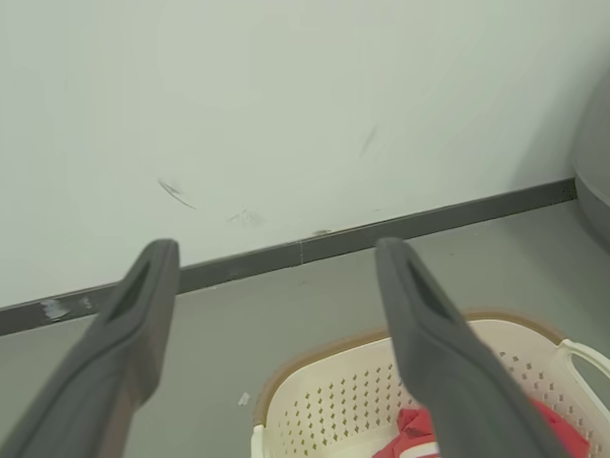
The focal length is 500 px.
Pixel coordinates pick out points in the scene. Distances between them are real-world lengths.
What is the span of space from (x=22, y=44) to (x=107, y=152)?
14.3 centimetres

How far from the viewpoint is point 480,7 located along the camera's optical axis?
551 millimetres

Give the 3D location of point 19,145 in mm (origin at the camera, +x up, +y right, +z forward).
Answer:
(90, -310, 519)

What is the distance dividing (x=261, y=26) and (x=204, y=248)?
1.046 feet

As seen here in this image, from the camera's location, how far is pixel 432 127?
0.65 meters

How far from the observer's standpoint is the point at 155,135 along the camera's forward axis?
556 mm

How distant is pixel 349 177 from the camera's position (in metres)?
0.68

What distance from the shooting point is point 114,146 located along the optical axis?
55.1cm

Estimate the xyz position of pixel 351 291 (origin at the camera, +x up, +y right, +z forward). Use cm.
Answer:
(-8.7, 6.4, 70.5)

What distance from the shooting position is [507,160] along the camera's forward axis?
0.73m

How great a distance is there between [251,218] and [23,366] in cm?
34.7

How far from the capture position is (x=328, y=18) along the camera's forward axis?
20.30 inches

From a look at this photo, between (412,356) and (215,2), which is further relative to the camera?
(215,2)

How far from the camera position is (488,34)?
578 millimetres

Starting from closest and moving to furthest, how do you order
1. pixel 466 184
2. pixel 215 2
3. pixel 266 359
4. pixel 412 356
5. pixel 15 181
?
pixel 412 356 → pixel 215 2 → pixel 15 181 → pixel 266 359 → pixel 466 184

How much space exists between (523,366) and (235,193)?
1.237 ft

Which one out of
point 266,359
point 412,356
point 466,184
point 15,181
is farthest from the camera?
point 466,184

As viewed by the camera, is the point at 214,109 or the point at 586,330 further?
the point at 586,330

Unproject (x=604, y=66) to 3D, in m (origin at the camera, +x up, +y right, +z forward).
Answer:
(0.217, 0.402, 0.657)

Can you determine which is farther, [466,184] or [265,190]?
[466,184]

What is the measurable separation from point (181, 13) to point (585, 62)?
0.52 m

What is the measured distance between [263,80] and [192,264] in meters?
0.29

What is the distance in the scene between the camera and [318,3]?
19.75 inches
